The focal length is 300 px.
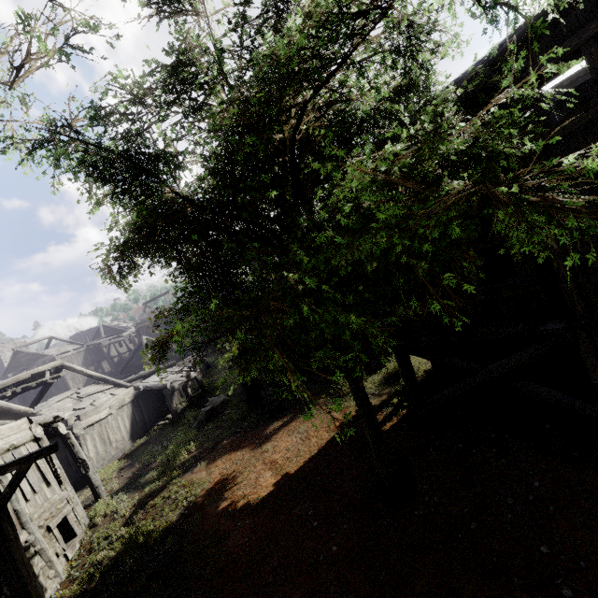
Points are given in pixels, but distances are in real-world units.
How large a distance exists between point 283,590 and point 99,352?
1906 inches

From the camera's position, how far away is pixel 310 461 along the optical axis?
34.4ft

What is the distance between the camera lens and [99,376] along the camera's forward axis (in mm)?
20328

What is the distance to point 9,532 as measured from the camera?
5949mm

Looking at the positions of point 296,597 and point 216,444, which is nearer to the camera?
point 296,597

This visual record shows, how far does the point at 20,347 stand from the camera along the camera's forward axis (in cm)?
3919

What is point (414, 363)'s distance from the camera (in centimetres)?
1355

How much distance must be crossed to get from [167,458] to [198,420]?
2964 mm

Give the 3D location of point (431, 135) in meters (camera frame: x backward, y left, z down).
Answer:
(-2.89, -1.28, -1.58)

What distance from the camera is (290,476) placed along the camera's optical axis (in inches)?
399

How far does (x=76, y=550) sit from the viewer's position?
33.7ft

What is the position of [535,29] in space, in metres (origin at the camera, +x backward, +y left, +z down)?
(-2.65, -2.10, -2.39)

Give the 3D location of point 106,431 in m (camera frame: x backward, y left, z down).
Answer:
(-17.31, 11.17, 7.66)

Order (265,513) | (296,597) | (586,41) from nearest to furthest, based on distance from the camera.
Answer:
(586,41) → (296,597) → (265,513)

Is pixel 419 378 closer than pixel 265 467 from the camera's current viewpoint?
No

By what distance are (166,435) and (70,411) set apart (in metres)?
5.30

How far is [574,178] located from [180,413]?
74.8 ft

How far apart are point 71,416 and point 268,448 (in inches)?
457

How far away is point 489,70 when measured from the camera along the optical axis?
6.18 m

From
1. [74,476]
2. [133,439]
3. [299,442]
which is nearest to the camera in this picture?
[299,442]

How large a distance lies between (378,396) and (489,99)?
10612 millimetres

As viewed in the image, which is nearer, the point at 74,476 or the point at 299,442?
the point at 299,442

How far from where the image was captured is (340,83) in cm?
428
